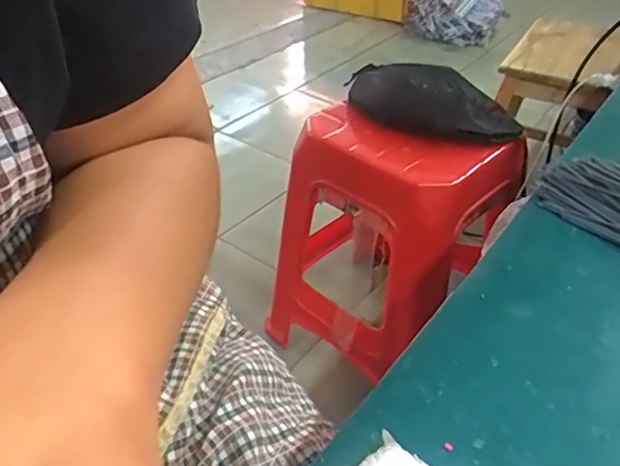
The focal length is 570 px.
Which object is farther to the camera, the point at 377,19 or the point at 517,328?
the point at 377,19

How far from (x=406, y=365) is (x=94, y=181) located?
0.490 ft

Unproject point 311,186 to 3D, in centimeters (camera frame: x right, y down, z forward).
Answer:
(0.2, -7.6, 94.1)

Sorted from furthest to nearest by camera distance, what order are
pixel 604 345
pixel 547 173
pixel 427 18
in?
1. pixel 427 18
2. pixel 547 173
3. pixel 604 345

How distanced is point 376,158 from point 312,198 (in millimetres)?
170

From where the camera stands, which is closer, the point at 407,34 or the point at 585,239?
the point at 585,239

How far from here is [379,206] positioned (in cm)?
83.7

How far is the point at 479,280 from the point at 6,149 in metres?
0.216

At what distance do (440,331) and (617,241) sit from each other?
12.8 cm

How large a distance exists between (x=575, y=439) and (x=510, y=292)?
0.261 ft

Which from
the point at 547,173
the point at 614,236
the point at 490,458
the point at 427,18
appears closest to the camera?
the point at 490,458

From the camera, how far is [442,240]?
77.3cm

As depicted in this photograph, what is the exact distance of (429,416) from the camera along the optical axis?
22.8 centimetres

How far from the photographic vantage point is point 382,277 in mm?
893

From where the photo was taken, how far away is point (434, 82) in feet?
2.823

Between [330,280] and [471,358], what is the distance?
1.186 metres

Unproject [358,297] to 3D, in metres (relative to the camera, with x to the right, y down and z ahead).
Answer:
(0.119, 0.158, 1.400)

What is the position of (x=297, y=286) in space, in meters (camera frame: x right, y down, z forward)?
(-0.023, 0.098, 1.051)

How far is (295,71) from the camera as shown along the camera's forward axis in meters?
2.856

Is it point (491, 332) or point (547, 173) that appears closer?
point (491, 332)

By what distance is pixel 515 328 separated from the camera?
0.263m

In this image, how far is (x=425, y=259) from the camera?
0.808 metres

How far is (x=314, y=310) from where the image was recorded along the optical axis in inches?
40.84
